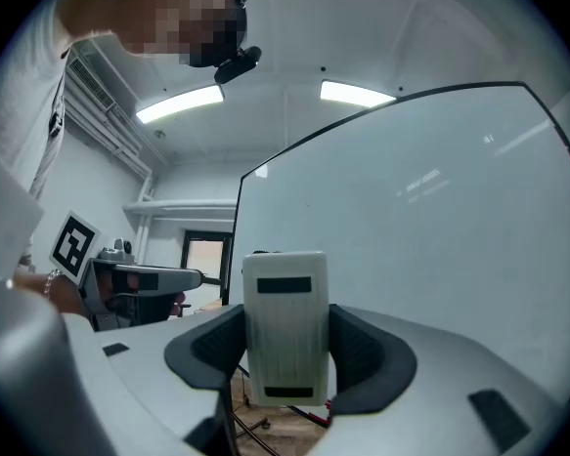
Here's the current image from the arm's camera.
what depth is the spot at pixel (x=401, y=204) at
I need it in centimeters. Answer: 25.0 centimeters.
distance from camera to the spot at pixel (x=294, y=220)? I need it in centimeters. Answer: 43.8 centimeters.
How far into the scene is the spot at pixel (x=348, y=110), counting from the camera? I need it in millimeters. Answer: 1607 millimeters.
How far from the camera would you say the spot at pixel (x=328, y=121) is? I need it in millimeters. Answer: 1816 millimeters.
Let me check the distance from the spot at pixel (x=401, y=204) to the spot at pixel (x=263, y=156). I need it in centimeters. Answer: 254.7 centimeters.
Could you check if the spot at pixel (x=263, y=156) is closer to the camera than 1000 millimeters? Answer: Nope.
